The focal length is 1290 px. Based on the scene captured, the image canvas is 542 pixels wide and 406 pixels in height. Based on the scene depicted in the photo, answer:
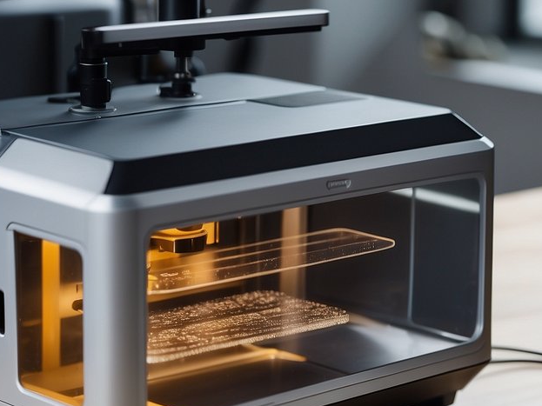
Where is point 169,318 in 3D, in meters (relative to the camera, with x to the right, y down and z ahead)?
(-0.08, 0.09, 1.06)

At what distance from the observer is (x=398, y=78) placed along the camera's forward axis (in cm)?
310

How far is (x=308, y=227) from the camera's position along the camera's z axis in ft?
3.72

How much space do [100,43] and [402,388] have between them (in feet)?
1.31

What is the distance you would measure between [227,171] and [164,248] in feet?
0.30

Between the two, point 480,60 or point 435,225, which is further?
point 480,60

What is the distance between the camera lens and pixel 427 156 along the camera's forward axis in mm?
1130

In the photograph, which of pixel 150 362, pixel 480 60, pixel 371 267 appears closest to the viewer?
pixel 150 362

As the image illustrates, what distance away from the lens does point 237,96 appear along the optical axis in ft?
4.10

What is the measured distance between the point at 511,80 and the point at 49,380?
196cm

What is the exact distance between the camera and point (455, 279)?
3.96 feet

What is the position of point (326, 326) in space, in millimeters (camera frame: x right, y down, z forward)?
(50, 112, 1165)

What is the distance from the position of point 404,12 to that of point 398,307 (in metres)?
2.12

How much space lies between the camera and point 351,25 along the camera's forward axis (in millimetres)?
3156

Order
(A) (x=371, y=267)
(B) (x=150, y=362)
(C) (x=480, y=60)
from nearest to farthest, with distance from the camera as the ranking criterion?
1. (B) (x=150, y=362)
2. (A) (x=371, y=267)
3. (C) (x=480, y=60)

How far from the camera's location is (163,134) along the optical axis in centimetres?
106

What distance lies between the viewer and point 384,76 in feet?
10.3

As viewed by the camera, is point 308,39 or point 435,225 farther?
point 308,39

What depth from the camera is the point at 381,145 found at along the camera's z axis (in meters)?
1.11

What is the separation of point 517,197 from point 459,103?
2.78 feet

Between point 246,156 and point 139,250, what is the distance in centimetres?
13

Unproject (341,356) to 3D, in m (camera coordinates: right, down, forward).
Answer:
(0.06, 0.14, 1.16)

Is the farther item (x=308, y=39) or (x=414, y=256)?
(x=308, y=39)
